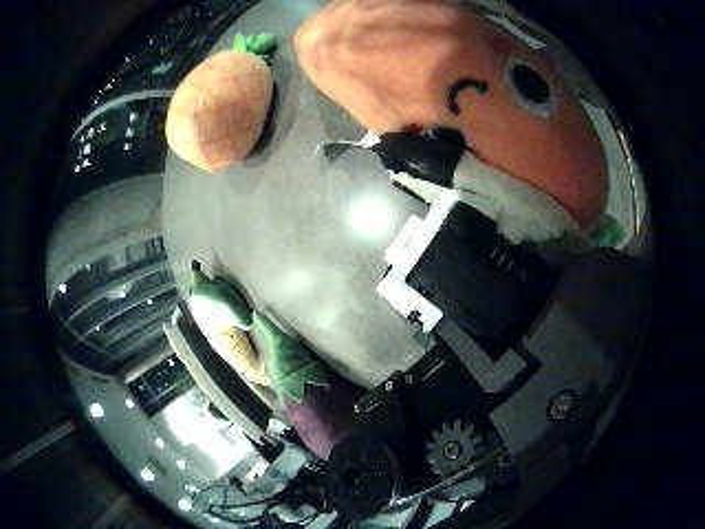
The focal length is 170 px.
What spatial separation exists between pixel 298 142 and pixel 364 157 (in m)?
0.055

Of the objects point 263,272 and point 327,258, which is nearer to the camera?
point 327,258

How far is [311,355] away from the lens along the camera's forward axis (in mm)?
167

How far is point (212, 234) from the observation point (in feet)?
0.661

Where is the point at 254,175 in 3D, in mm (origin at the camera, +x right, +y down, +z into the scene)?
(-88, -79, 130)

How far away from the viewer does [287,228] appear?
12.9 cm

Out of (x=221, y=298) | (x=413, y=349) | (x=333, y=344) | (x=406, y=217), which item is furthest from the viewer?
(x=221, y=298)

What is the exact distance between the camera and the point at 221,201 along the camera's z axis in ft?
0.552

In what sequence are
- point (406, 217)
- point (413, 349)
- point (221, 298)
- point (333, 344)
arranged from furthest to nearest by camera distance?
point (221, 298) → point (333, 344) → point (413, 349) → point (406, 217)

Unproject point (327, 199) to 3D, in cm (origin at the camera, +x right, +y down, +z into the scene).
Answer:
(-1.5, -4.1, 10.6)

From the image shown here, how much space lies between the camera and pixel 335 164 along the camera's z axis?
0.096 meters

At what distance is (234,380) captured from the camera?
28.2 centimetres

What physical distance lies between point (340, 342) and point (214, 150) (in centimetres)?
18.0

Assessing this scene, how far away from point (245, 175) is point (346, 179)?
11.3 cm

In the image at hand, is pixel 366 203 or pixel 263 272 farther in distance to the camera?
pixel 263 272

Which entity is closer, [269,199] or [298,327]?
[269,199]

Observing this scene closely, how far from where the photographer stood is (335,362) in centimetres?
15.3

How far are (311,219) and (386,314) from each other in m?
0.086

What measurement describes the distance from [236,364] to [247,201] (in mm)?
247

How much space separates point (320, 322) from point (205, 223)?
0.239m

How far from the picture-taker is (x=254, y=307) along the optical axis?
195 mm

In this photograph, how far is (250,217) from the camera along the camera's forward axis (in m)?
0.148

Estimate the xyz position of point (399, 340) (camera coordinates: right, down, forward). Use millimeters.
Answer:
(38, 59, 113)
